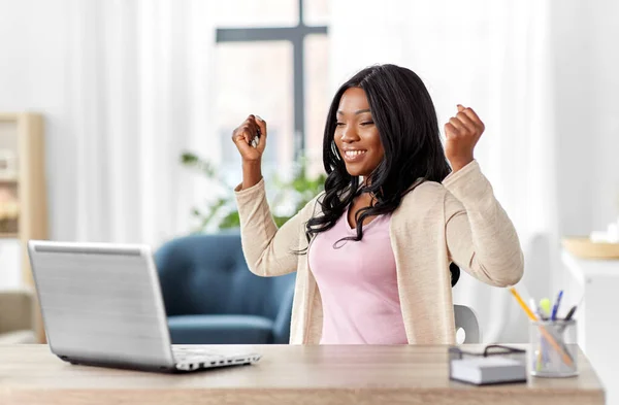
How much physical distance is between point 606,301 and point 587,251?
536 millimetres

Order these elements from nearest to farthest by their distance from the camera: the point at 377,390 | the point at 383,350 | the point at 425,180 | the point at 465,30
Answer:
the point at 377,390 → the point at 383,350 → the point at 425,180 → the point at 465,30

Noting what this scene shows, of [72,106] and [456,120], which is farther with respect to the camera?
[72,106]

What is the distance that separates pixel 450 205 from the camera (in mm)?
2146

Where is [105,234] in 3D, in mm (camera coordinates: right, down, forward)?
(-1134, 178, 5629)

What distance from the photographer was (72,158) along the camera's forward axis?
574 centimetres

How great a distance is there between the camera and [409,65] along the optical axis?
5379mm

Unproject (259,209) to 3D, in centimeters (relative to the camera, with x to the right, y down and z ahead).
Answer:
(-12, 2, 234)

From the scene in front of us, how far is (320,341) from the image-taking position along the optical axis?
2258mm

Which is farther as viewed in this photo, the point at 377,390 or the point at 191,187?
the point at 191,187

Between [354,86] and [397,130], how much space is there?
0.49 feet

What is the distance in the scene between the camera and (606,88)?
5297 millimetres

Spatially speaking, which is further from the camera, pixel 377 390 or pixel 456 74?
pixel 456 74

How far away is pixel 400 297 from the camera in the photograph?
2.13m

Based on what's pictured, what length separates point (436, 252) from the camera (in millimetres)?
2154

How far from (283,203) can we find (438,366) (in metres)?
3.74

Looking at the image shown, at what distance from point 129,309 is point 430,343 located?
74 cm

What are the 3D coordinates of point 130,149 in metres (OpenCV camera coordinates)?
(-0.99, -0.29, 5.59)

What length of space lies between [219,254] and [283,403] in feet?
10.6

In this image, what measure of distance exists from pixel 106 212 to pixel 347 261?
12.1 ft

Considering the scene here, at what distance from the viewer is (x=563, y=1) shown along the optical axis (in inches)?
210

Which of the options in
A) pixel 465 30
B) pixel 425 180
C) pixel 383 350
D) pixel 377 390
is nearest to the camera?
pixel 377 390

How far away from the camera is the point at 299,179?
5301 mm
